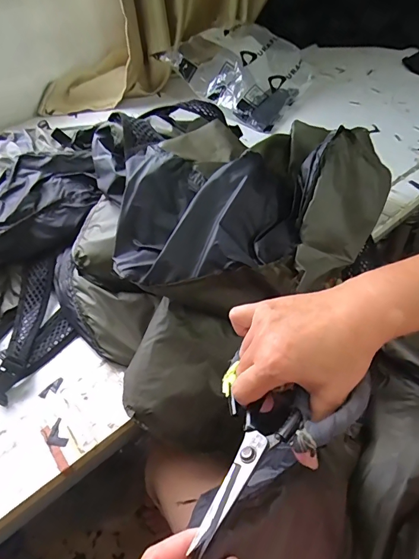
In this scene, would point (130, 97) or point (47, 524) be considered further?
point (130, 97)

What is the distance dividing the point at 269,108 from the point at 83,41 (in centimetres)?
48.9

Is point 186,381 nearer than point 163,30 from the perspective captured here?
Yes

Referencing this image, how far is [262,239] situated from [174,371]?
0.179 metres

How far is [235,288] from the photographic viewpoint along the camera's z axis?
0.417 meters

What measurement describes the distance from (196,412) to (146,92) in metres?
0.907

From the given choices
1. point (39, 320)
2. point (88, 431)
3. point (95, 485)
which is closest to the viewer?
point (88, 431)

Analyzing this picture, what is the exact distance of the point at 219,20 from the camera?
993 millimetres

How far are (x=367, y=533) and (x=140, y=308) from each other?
0.348m

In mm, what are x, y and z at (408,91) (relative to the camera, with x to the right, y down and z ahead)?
(480, -454, 922)

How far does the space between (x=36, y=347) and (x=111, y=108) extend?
0.712 m

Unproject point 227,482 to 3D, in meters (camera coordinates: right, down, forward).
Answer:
(0.012, 0.140, 0.262)

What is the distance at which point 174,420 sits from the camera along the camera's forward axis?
425 millimetres

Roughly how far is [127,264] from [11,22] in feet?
2.625

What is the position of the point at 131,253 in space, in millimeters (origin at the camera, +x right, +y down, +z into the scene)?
(-90, -30, 438)

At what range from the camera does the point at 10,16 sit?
2.817 ft

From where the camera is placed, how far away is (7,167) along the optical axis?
0.629 meters

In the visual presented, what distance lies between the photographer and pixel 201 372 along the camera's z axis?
1.417ft

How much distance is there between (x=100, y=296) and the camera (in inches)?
20.20

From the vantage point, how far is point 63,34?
2.988 feet

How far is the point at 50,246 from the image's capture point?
584 millimetres

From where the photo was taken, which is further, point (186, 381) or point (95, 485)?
point (95, 485)

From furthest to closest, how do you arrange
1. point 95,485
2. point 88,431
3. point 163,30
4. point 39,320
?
point 163,30 → point 95,485 → point 39,320 → point 88,431
